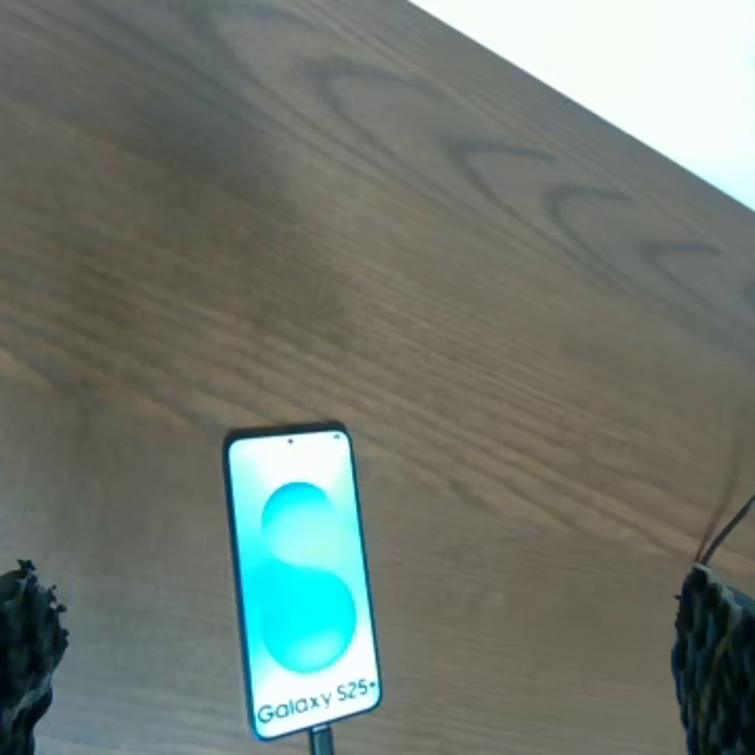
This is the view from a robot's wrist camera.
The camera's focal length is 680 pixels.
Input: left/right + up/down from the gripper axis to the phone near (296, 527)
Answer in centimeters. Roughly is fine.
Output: left 4 cm; down 17 cm
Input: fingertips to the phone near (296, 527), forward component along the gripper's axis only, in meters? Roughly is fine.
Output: 0.23 m
